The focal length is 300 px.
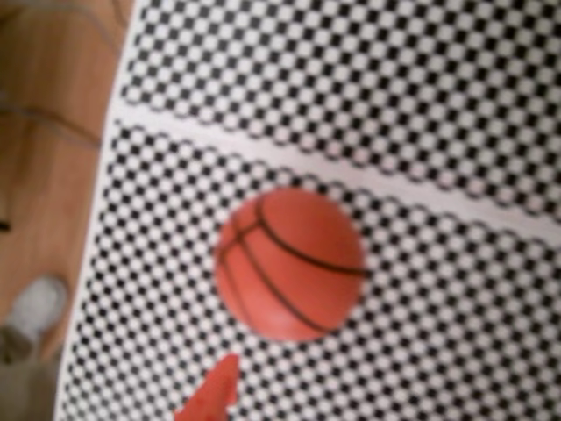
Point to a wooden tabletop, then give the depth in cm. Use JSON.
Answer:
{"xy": [53, 175], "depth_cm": 93.2}

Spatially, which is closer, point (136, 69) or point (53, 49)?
point (136, 69)

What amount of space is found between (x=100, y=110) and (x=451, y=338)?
40.18 inches

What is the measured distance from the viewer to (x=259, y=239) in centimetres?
10.4

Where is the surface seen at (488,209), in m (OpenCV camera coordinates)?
(0.101, -0.003, 0.146)

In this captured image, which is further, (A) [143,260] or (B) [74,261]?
(B) [74,261]

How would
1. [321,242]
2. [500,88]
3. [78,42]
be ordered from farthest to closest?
[78,42], [500,88], [321,242]

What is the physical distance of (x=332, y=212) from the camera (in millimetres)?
112

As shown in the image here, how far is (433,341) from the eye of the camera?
15.6cm

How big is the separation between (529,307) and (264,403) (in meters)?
0.148

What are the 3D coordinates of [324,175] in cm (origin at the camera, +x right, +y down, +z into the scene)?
(2.3, -2.0, 15.3)

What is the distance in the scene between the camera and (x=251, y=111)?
155 millimetres

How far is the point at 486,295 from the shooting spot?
15.1cm

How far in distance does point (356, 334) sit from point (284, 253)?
0.088 metres

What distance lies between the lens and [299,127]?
0.502ft

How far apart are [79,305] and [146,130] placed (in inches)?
4.44

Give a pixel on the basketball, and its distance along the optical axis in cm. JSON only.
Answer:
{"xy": [289, 264], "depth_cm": 10.1}

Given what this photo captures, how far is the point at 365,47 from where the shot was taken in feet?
0.477

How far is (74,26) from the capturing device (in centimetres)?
87.6
